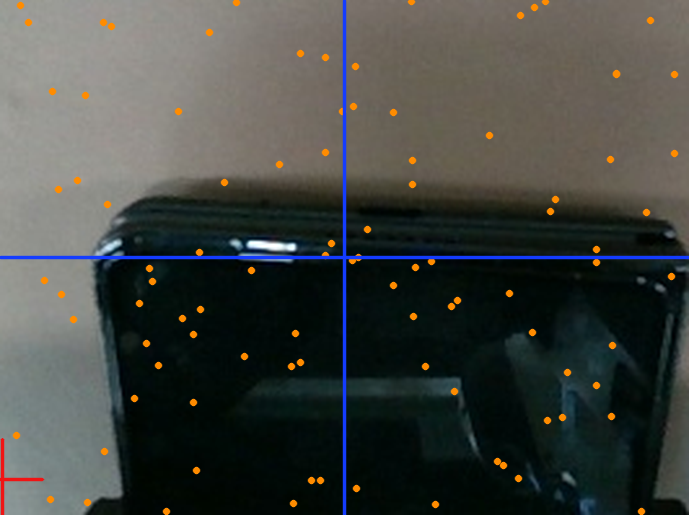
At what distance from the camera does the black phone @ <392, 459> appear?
The black phone @ <392, 459> sits about 0.137 m away.
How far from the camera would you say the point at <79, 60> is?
That's 0.128 m.
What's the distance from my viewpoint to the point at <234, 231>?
That's 0.123 m.
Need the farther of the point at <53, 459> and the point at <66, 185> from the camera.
The point at <53, 459> is farther.
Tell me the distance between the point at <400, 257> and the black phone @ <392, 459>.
About 0.031 m apart.
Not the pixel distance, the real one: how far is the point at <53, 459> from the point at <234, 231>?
About 0.067 m.
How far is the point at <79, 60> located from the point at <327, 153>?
Just about 0.033 m.
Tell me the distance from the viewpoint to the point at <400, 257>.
Its depth is about 0.121 m.
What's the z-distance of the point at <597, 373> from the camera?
The camera is 0.127 m from the point at <597, 373>.
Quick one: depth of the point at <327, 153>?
It's 0.131 m away.
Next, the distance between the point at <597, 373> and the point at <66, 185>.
Roughly 0.075 m.
